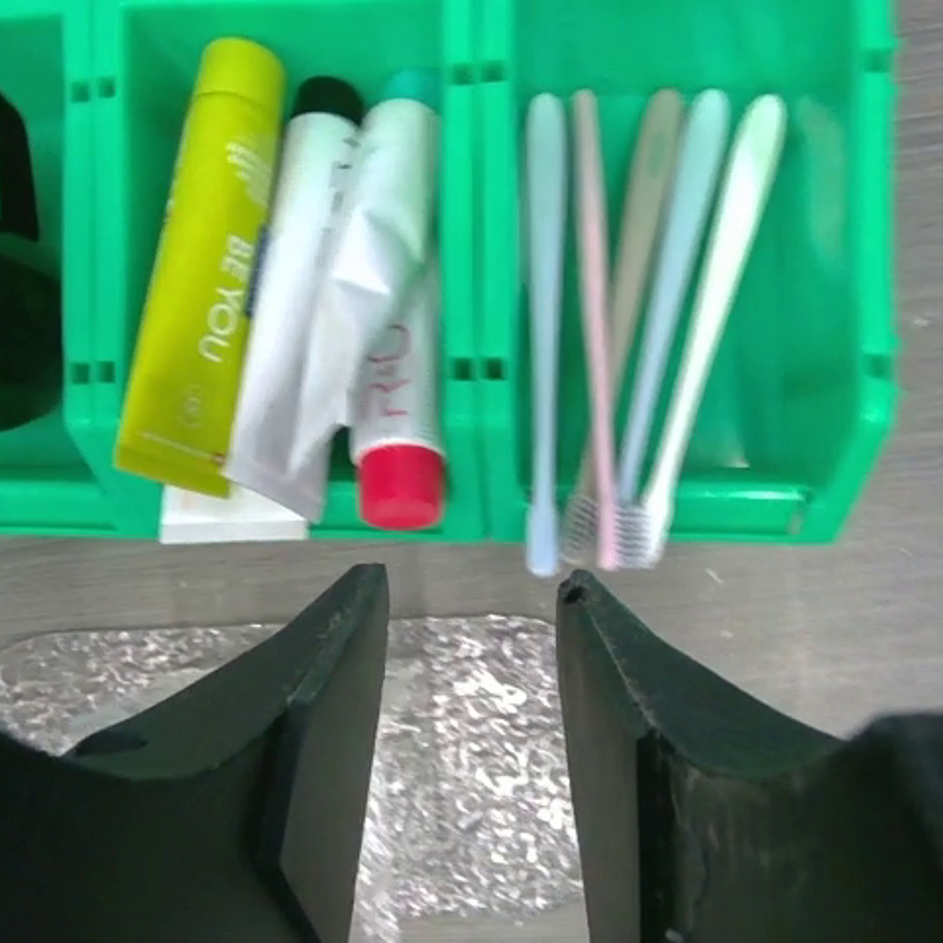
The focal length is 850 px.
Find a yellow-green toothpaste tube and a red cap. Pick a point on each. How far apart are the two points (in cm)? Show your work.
Yellow-green toothpaste tube: at (195, 319), depth: about 25.9 cm
Red cap: at (403, 470), depth: about 26.3 cm
Difference in the image plane: about 7.8 cm
Depth difference = 26.3 - 25.9 = 0.4 cm
Total distance = sqrt(difference in the image plane^2 + depth difference^2) = sqrt(7.8^2 + 0.4^2) = 7.8 cm
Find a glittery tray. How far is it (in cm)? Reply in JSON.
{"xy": [466, 853], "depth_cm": 33.5}
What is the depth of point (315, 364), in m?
0.257
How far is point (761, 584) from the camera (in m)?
0.324
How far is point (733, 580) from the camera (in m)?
0.325
